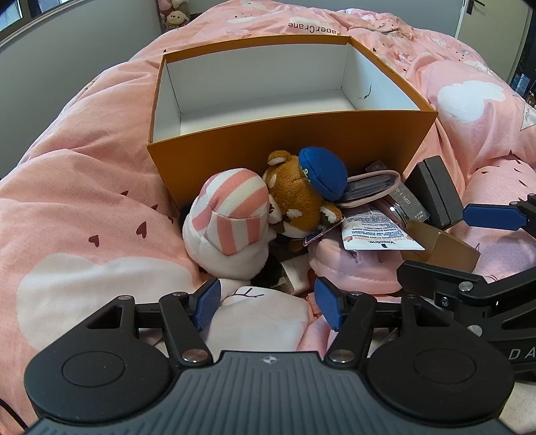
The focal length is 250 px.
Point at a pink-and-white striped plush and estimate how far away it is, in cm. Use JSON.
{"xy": [226, 233], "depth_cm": 17.2}
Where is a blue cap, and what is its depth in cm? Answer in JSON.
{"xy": [324, 169], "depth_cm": 18.0}
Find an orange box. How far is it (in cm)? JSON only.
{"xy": [229, 103], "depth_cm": 38.3}
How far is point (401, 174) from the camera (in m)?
0.30
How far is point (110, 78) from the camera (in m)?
0.28
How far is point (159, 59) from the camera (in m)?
0.35
